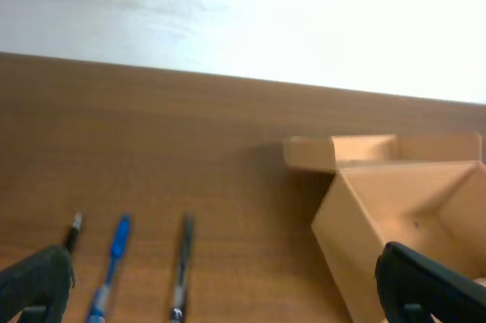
Counting only the direction the gripper points, the box at (x=439, y=206) is ahead of the jaw tips by 276 mm.
To reach the box at (x=439, y=206), the hand has to go right.
The lateral shift required before the jaws line up with the marker at (x=119, y=245) is 117 mm left.
